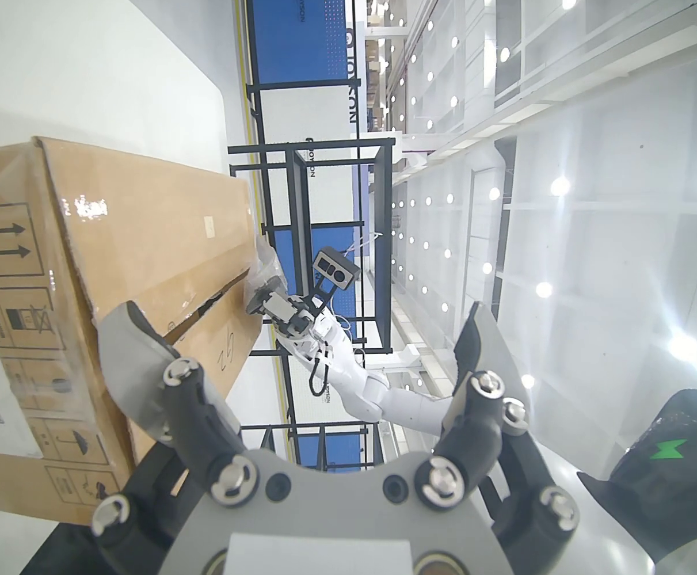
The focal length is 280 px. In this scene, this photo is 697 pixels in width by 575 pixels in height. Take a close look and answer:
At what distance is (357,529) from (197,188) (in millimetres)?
267

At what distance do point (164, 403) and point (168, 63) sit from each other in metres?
0.61

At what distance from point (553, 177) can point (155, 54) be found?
5159 millimetres

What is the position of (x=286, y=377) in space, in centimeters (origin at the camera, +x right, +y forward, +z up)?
(-78.1, 341.1, -112.8)

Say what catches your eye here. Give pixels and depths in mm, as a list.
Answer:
- box (147, 227): 168 mm

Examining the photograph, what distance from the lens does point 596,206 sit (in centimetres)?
374.3

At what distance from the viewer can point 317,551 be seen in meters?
0.04

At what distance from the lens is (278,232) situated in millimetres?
3124

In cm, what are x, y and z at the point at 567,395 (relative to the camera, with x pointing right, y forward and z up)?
(318.8, 392.1, -157.1)

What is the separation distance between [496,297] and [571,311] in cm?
127.2

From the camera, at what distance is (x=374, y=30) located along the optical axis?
4585 mm

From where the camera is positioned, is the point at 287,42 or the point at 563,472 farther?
the point at 287,42

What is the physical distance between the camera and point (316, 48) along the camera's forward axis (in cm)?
263.1

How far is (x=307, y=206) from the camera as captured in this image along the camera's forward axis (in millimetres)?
1275

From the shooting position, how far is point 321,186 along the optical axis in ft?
9.97

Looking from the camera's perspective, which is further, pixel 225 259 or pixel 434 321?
pixel 434 321

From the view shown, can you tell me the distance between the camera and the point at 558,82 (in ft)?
11.28

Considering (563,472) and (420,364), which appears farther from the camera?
(420,364)
